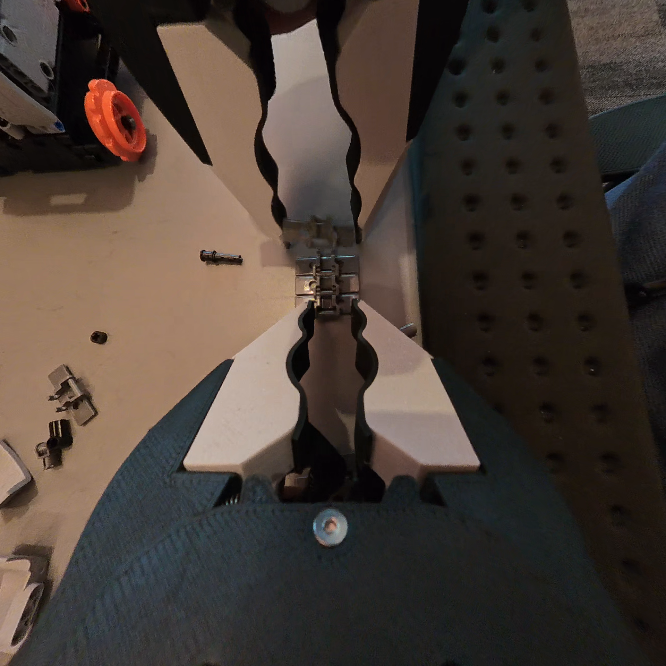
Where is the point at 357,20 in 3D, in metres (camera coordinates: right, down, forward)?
(0.007, -0.087, 0.078)

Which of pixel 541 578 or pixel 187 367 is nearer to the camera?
pixel 541 578

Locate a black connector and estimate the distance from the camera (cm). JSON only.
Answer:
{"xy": [57, 437], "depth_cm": 15.7}

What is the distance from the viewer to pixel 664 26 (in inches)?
41.35

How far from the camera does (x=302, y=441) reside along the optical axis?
0.245 feet

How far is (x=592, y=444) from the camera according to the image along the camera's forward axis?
0.13m

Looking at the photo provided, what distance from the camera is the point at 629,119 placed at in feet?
1.06

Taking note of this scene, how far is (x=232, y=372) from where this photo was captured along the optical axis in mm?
89

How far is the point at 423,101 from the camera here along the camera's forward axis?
0.10m

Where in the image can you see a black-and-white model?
(32,91)

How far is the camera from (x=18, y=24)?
137 millimetres

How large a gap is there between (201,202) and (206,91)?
0.342 feet

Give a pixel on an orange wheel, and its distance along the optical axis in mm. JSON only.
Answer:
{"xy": [115, 124], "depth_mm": 162}

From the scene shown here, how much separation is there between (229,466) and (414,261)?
0.15 meters

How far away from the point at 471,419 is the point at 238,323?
13.7 cm

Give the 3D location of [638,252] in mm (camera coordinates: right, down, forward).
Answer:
(192, -51, 176)

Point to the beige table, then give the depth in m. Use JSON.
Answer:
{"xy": [162, 306], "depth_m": 0.174}

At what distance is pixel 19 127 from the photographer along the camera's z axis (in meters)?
0.16

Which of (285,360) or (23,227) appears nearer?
(285,360)

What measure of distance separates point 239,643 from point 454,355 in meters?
0.13

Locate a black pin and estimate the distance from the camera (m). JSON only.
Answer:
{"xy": [220, 257], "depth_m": 0.171}

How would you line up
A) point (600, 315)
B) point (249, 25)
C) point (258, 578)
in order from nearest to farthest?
point (258, 578) < point (249, 25) < point (600, 315)
